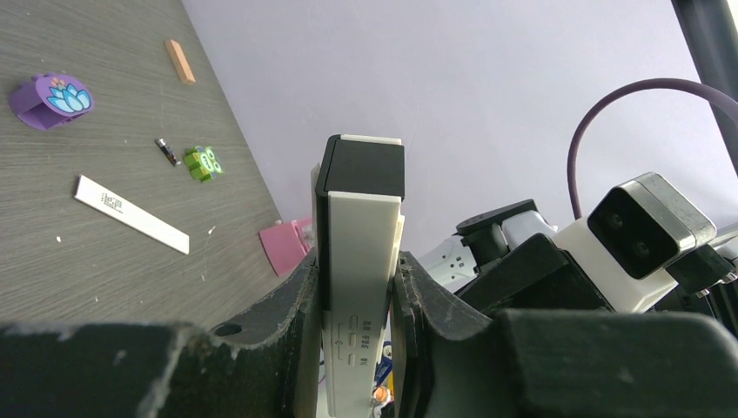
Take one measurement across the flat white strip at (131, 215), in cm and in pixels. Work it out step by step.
Actual size ≈ 15.1 cm
Edges: (76, 185), (189, 247)
Size in pixels = sqrt((189 - 76)^2 + (247 - 185)^2) = 129 px
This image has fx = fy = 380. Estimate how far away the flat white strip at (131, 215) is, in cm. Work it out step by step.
Depth = focal length * actual size / size in pixels = 380 * 15.1 / 129 = 44.5 cm
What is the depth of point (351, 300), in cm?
12.1
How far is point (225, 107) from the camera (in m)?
0.796
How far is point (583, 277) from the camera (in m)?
0.198
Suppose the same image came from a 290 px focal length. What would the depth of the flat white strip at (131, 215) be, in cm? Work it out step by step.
Depth = focal length * actual size / size in pixels = 290 * 15.1 / 129 = 33.9 cm
